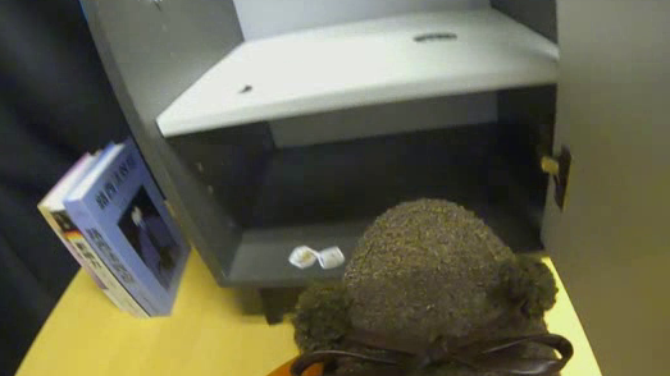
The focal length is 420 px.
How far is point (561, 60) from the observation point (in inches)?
10.45

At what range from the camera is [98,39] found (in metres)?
0.257

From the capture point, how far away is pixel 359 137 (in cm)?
64.2

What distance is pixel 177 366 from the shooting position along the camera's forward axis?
48.3cm

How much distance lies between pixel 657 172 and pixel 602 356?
0.188 meters

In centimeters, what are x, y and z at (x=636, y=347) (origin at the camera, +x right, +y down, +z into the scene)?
(20.0, 12.7, 21.0)

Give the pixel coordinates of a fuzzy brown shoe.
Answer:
(437, 307)

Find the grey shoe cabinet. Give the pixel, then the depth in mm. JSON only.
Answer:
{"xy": [346, 15], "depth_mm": 511}

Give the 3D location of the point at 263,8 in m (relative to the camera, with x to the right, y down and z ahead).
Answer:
(-0.099, -0.275, 0.509)

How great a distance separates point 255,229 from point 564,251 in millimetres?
342

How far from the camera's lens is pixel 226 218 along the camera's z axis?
1.491 feet

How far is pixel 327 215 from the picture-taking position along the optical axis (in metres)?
0.496

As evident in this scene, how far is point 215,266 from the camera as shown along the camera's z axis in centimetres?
42.2

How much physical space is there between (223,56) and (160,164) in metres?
0.210

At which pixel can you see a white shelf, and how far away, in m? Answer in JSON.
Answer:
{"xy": [356, 65], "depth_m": 0.345}

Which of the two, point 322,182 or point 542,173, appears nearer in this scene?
point 542,173

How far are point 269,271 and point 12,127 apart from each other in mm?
707

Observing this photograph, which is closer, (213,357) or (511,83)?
(511,83)

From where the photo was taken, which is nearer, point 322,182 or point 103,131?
point 322,182

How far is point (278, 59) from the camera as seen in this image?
41.7cm
